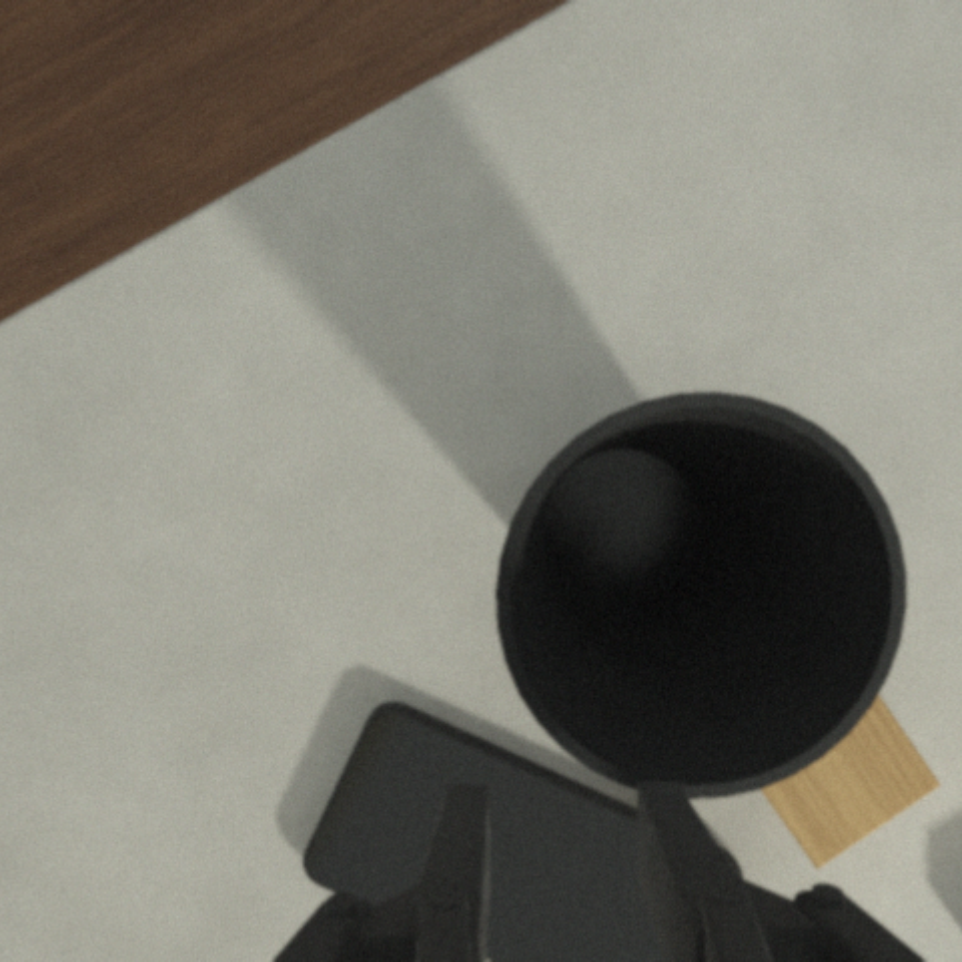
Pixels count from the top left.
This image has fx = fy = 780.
The cup is positioned to the gripper's right.
For alignment with the cube, the direction of travel is right.
For the fingertips to be even with the phone, the arm must advance 0.106 metres.
The along-axis distance from the fingertips to the cup works out to 0.086 metres.
Only counting the approach direction, the cube is forward of the fingertip plane by 0.068 metres.
Projected onto the approach axis, the distance from the fingertips to point (419, 309) comes to 0.105 metres.
Aligning the TCP with point (419, 309) requires a shift to the left.
